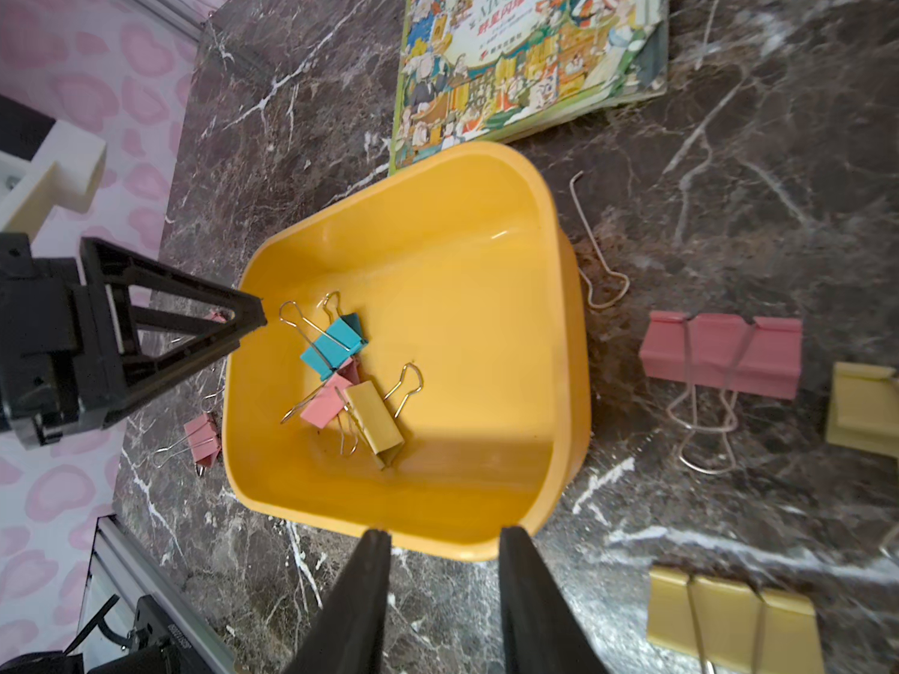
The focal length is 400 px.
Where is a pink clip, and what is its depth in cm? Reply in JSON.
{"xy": [767, 370], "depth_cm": 14.2}
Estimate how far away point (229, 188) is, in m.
0.487
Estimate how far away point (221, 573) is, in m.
0.375
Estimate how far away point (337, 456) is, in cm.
29.0
